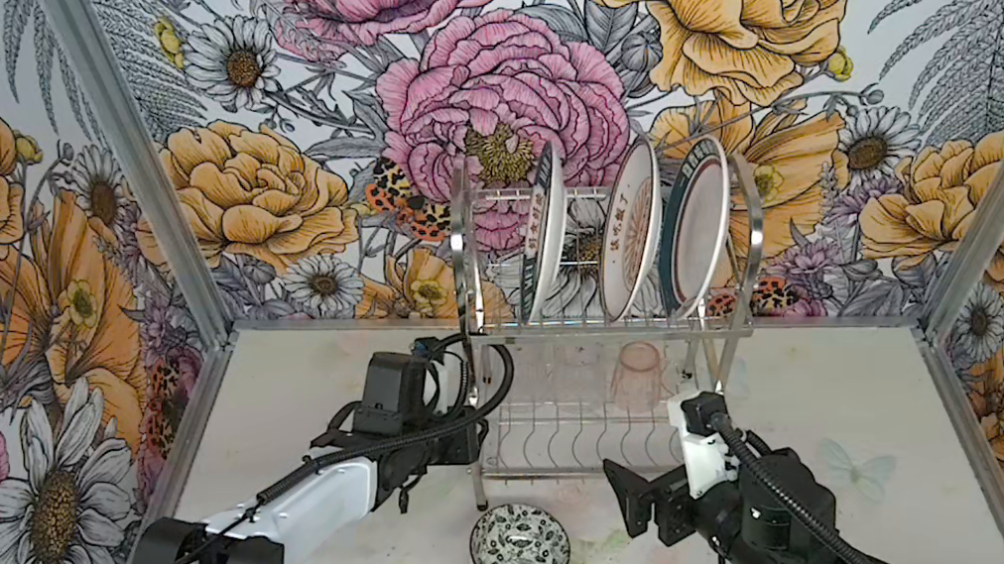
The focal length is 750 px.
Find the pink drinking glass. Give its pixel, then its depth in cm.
(635, 378), 102.6 cm
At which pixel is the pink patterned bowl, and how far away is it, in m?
(517, 546), 0.924 m
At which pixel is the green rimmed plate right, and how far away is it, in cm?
(698, 219), 90.6 cm
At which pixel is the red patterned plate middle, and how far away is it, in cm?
(624, 220), 90.2 cm
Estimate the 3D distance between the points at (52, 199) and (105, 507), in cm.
38.2
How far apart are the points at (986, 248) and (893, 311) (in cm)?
18.4
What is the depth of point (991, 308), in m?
1.152
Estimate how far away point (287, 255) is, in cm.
119.3
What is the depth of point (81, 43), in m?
0.894
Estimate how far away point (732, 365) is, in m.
0.921
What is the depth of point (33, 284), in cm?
83.6
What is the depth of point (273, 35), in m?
0.931
